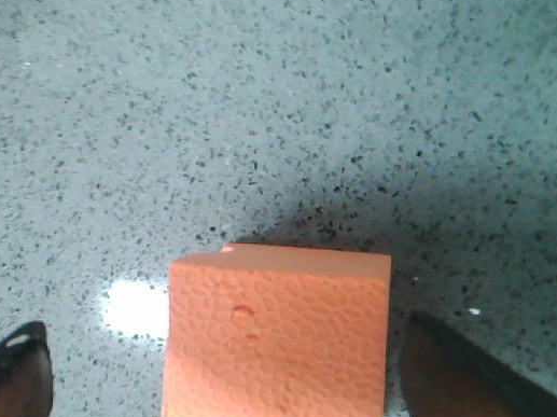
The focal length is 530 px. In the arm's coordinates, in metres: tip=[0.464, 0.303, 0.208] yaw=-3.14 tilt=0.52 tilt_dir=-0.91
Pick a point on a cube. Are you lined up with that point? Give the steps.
Cube: at (277, 360)
Spot straight below the gripper: (270, 336)
Offset right in the picture ≈ 0.002 m
Offset up in the picture ≈ -0.006 m
Picture right, in the arm's axes = (cos(yaw), sin(yaw)) = (cos(-3.14), sin(-3.14)) = (-1.000, -0.002)
Picture up, in the arm's axes = (-sin(yaw), cos(yaw)) = (0.002, -1.000)
Move = offset right * picture right + offset up * picture up = 0.002 * (-1.000, -0.002) + (-0.006) * (0.002, -1.000) = (-0.002, 0.006) m
New position = tip + move = (0.464, 0.303) + (-0.002, 0.006) = (0.462, 0.309) m
Length of the move = sqrt((-0.002)^2 + 0.006^2) = 0.006 m
Lined up (within 0.02 m)? 0.006 < 0.02, so yes
